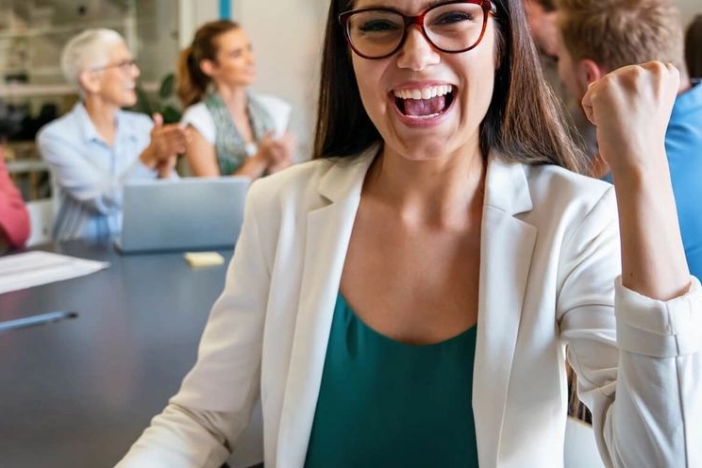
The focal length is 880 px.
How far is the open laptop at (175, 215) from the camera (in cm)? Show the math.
Endpoints: (122, 218), (244, 212)
Physical size ≈ 33.8 cm
Apparent size = √((244 - 122)² + (218 - 212)²) = 122 px
Distance from the camera = focal length × physical size / apparent size = 880 × 33.8 / 122 = 243.8 cm
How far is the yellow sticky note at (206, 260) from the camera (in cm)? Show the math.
Endpoints: (185, 260), (224, 258)
Physical size ≈ 10.6 cm
Apparent size = √((224 - 185)² + (260 - 258)²) = 39 px
Distance from the camera = focal length × physical size / apparent size = 880 × 10.6 / 39 = 239.2 cm
